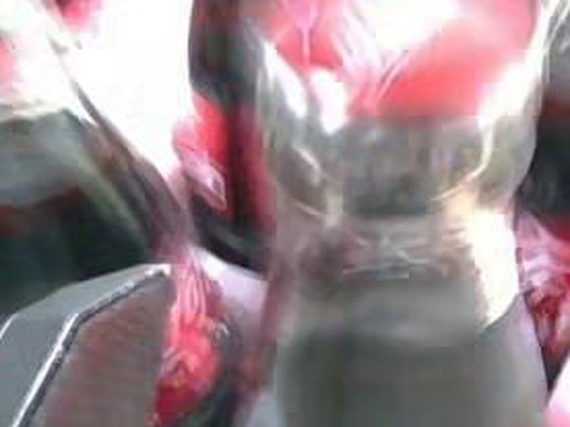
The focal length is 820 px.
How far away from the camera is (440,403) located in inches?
4.12

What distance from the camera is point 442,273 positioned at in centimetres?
9.9

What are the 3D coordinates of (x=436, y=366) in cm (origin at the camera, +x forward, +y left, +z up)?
(10.3, -1.9, -2.0)

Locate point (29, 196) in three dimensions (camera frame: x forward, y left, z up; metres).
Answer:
(0.146, 0.045, 0.003)

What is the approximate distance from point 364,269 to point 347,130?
20mm

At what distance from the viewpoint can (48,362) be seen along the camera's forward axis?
0.07m

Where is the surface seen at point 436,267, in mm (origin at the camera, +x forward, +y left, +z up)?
(99, -19, -7)

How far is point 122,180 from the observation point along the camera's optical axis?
155mm

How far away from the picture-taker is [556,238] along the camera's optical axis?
0.17 metres

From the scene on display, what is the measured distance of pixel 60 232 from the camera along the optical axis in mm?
149

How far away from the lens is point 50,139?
0.15 meters

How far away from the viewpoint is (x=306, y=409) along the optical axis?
0.359 feet

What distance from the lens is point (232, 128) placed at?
21.1cm

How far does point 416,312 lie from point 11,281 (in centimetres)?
8.2
